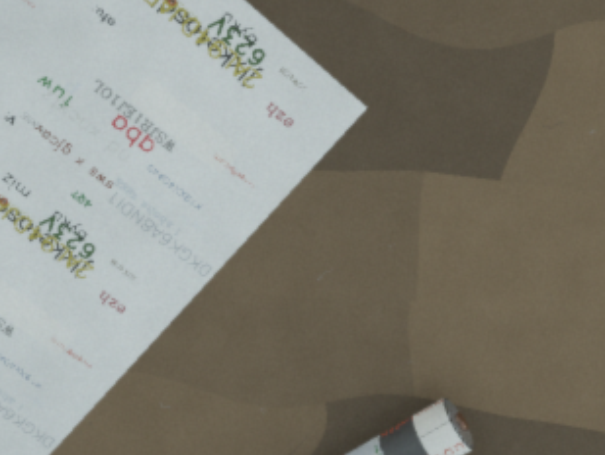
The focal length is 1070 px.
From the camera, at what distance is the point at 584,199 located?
250mm

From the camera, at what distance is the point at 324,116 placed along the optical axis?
247 millimetres

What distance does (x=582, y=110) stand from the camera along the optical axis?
242mm

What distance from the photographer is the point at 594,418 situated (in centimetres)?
26.9

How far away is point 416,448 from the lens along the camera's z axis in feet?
0.851

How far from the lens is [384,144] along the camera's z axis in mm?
248
